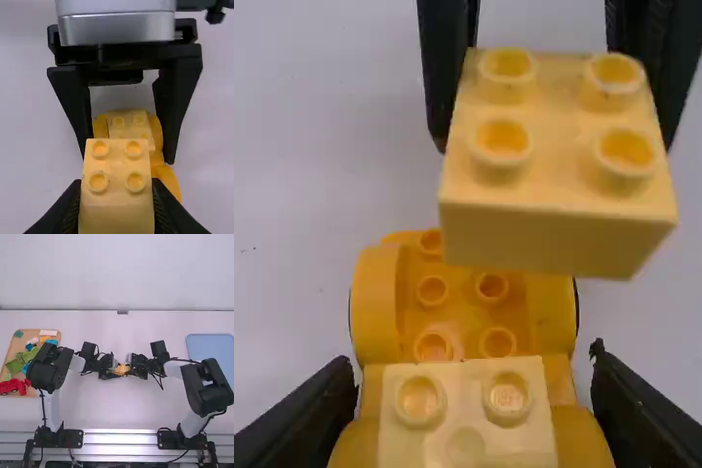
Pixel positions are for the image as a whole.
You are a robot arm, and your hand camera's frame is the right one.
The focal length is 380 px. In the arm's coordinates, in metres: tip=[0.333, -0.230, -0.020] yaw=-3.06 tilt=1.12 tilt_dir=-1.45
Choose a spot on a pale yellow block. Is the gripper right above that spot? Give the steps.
Pale yellow block: at (467, 418)
Spot straight below the gripper: (474, 375)
Error right in the picture ≈ 0.000 m
Error up in the picture ≈ -0.014 m
Picture right, in the arm's axes = (cos(yaw), sin(yaw)) = (cos(-3.06), sin(-3.06)) = (-0.997, -0.082)
Picture up, in the arm's axes = (-sin(yaw), cos(yaw)) = (0.082, -0.997)
Move = error right × picture right + error up × picture up = 0.000 × (-0.997, -0.082) + (-0.014) × (0.082, -0.997) = (-0.001, 0.014) m
Goal = tip + move = (0.333, -0.230) + (-0.001, 0.014) = (0.332, -0.216) m
Distance to move = √((-0.001)² + 0.014²) = 0.014 m
Lined up (within 0.02 m)? 0.014 < 0.02, so yes
